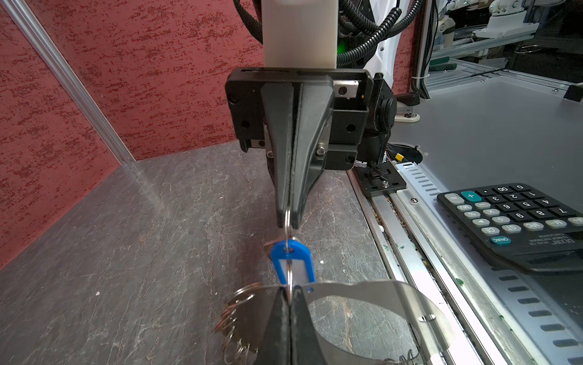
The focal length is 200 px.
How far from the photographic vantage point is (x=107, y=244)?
0.40m

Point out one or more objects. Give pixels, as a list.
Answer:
- thin silver ring (286, 232)
- big hoop (378, 292)
- blue key tag (291, 262)

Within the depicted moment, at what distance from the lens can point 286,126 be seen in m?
0.11

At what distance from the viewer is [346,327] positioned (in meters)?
0.22

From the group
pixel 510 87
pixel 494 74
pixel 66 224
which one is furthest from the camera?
pixel 494 74

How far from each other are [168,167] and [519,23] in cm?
144.8

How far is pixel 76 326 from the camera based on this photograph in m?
0.28

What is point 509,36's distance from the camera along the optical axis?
833 millimetres

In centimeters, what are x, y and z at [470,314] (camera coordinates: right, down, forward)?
(18.0, 12.4, 20.3)

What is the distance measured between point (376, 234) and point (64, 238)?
2.072 ft

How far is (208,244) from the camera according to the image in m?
0.35

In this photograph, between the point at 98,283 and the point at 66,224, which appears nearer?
the point at 98,283

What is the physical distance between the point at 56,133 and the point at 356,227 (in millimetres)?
805

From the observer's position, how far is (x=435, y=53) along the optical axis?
844mm

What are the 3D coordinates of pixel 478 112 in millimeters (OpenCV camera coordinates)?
(450, -151, 486)

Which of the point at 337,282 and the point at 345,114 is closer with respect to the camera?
the point at 345,114

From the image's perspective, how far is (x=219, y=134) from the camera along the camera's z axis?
724mm

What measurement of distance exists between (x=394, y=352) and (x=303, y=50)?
0.26m
